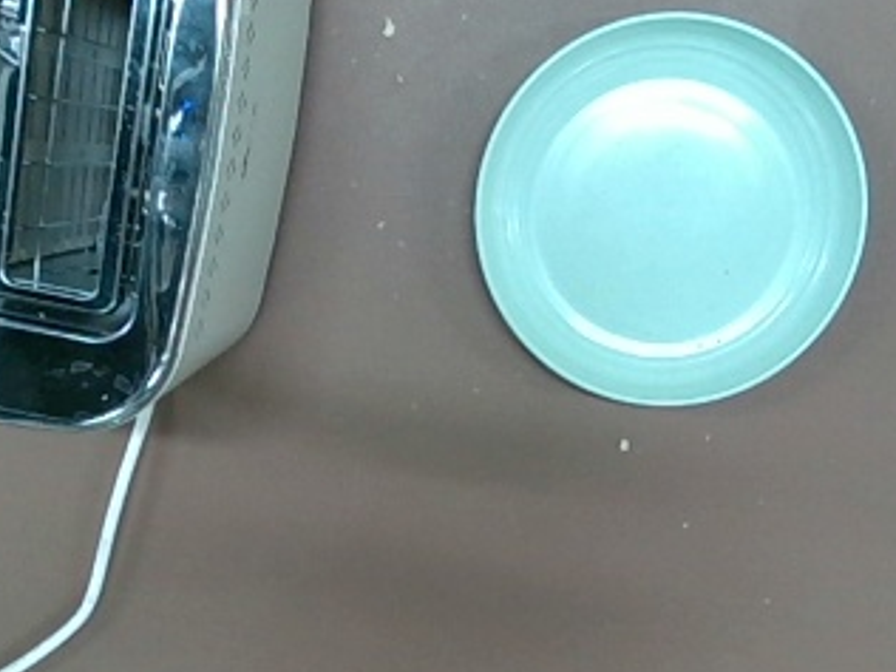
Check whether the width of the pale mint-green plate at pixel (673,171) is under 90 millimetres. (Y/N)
N

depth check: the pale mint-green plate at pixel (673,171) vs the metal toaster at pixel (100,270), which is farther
pale mint-green plate

